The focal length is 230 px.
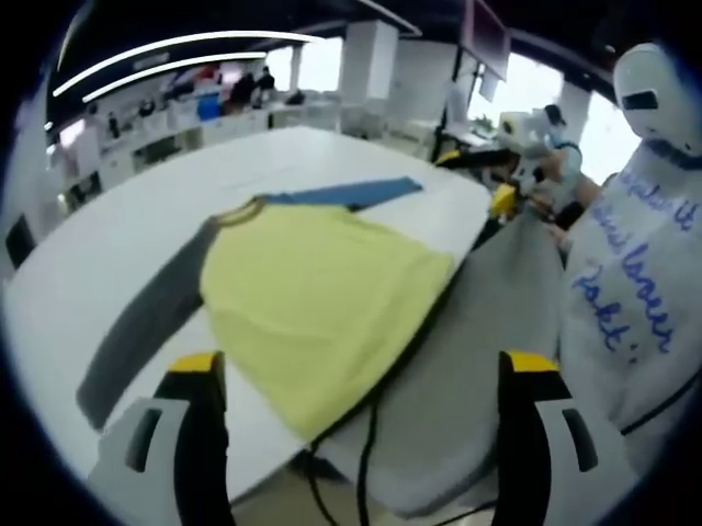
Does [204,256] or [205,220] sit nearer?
[204,256]

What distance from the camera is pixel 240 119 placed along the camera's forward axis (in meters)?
1.924

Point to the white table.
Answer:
(131, 230)

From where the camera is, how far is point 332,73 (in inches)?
154.07

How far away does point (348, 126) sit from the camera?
3.261 metres

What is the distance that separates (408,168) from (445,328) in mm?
662

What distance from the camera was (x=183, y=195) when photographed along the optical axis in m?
0.499

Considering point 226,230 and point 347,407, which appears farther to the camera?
point 226,230

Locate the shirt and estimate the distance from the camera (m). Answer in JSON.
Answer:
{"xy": [318, 295], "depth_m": 0.319}

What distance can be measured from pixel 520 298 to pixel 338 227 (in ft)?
1.114

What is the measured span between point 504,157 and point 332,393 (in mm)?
409

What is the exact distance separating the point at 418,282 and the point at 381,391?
18.4 cm

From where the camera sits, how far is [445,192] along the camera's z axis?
0.670 meters

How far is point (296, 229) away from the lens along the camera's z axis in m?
0.430

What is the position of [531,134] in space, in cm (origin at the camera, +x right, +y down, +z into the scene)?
(24.3, -17.4, 23.0)

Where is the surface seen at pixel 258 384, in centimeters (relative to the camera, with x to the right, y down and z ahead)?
(-11.1, 13.9, 21.0)

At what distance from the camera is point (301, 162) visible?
72.1 centimetres

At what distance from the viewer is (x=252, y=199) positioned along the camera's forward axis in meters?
0.496

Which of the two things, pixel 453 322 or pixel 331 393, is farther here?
pixel 453 322
